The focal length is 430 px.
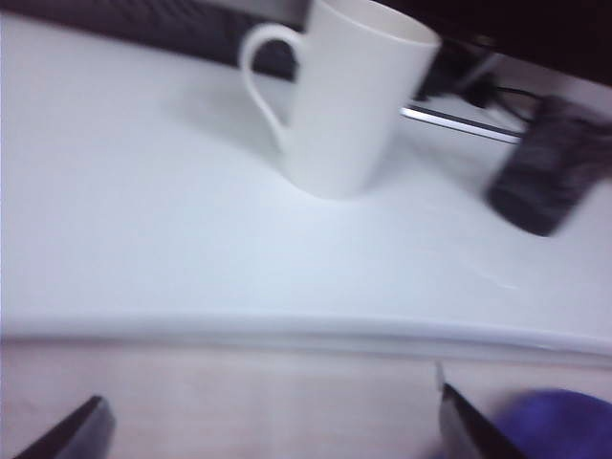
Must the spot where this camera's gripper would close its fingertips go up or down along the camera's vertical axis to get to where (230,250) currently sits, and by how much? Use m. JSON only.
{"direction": "up", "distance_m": 0.026}

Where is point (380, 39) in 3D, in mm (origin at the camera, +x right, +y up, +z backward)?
(38, 109, -249)

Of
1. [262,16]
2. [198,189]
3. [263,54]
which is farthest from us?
[262,16]

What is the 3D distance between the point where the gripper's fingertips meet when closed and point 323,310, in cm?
15.0

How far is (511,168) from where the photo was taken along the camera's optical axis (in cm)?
38.3

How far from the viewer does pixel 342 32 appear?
0.253 m

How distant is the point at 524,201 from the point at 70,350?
1.180ft

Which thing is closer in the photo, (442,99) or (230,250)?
(230,250)

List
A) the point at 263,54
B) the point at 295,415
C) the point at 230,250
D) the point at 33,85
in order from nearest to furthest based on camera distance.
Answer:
the point at 295,415 → the point at 230,250 → the point at 33,85 → the point at 263,54

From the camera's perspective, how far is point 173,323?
0.710 ft

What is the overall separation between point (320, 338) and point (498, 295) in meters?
0.133

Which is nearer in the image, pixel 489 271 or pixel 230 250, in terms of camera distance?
pixel 230 250

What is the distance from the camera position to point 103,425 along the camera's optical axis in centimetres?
9.2

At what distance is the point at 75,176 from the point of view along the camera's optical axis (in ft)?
0.866

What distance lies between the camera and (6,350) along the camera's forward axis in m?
0.221

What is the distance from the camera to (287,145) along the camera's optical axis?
0.319 m

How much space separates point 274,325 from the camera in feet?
0.770

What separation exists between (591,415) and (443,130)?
0.343m

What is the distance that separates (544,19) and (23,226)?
55.1 centimetres

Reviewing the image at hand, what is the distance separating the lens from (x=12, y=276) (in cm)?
20.1

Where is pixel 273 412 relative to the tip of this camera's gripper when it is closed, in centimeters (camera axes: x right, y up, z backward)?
(-1.3, -6.0, -13.9)

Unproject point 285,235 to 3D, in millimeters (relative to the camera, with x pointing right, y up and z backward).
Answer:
(-19, -3, -282)

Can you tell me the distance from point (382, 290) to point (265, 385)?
0.295 feet

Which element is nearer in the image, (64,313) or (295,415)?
(64,313)

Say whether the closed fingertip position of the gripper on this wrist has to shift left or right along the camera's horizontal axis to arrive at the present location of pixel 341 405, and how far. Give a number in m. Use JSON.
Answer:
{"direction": "right", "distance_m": 0.025}

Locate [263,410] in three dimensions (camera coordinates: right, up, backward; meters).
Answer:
(-0.027, -0.096, -0.233)

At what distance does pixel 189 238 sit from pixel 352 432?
0.467 ft
